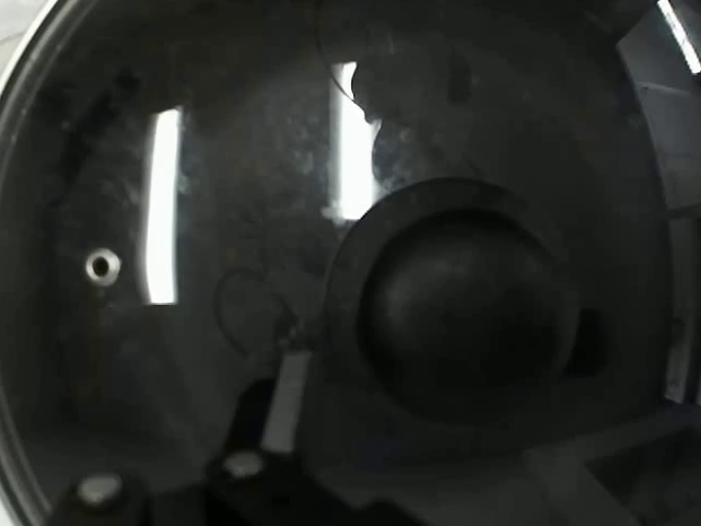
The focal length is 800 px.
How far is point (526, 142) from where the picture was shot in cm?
28.2

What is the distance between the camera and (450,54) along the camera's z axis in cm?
27.9

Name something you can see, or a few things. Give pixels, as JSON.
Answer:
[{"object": "black knob", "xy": [467, 313]}]

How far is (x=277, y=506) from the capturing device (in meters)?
0.11

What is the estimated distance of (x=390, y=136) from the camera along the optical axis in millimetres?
283

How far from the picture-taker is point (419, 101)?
11.10 inches

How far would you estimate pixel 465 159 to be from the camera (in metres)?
0.28

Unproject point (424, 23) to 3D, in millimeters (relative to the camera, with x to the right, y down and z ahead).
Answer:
(26, -82, 277)

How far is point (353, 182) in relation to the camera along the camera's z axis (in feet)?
0.93

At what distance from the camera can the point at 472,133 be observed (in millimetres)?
283
